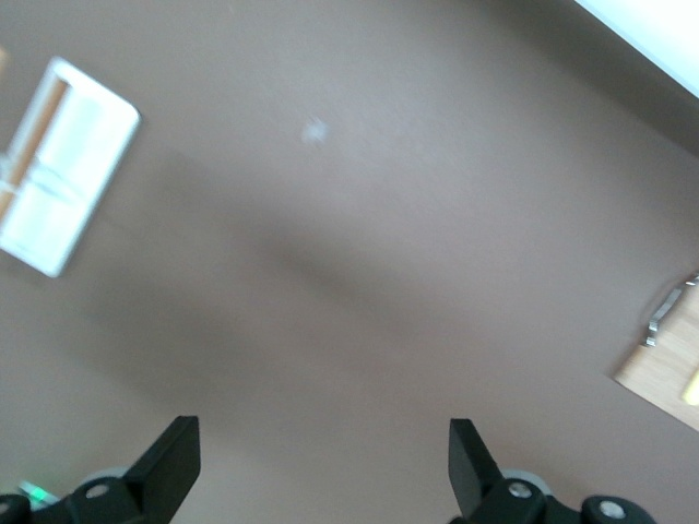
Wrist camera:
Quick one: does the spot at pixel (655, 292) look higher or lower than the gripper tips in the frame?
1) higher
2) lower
1) higher
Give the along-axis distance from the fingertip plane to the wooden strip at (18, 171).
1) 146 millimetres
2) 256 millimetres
2) 256 millimetres
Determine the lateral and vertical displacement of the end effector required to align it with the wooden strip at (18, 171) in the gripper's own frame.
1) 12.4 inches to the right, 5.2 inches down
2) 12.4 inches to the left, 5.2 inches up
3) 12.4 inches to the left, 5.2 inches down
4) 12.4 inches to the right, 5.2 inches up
2) 12.4 inches to the left, 5.2 inches up
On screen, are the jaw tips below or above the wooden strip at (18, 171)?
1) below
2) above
1) below
